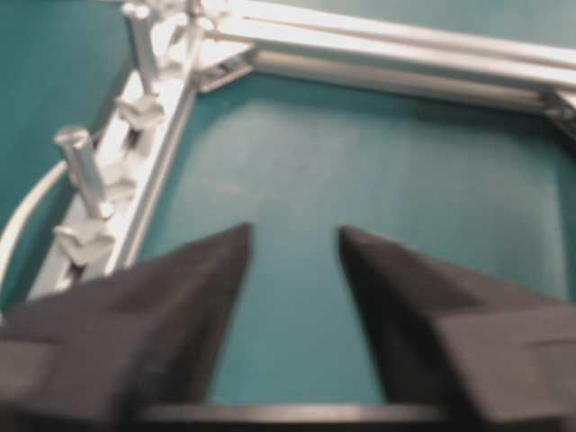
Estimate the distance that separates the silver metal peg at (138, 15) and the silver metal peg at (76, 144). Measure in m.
about 0.082 metres
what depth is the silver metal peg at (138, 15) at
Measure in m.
about 0.263 metres
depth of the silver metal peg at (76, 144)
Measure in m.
about 0.214 metres
